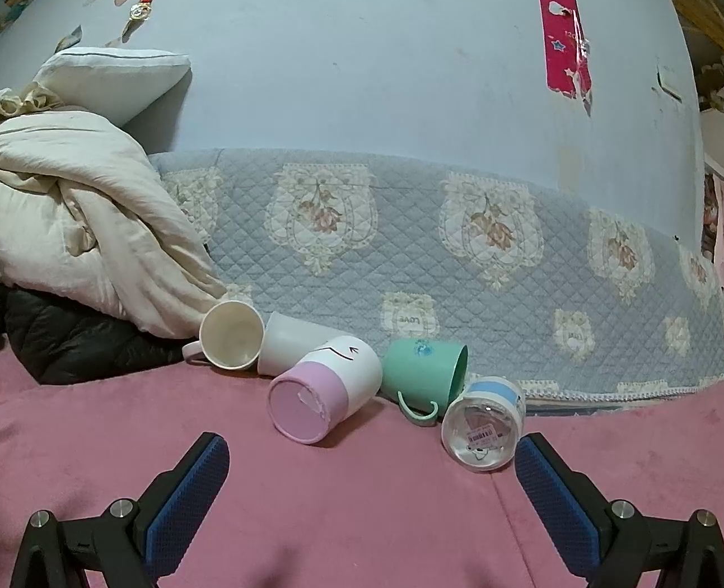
Of the two, the surface at <434, 265> and the bed at <373, 518>, which one is farther back? The surface at <434, 265>.
Depth estimate for the surface at <493, 423>, please. (Unit: centimeters) 29.3 centimeters from the camera.
Tell me the distance from the viewpoint to the surface at <300, 45>. (Unit: centimeters) Depth: 62.2 centimeters.
hey which is further back, the surface at <612, 471> or the surface at <633, 155> The surface at <633, 155> is the farther one.
How much distance separates the camera from the surface at <610, 309> (centimeters)? 51.1 centimeters or so.
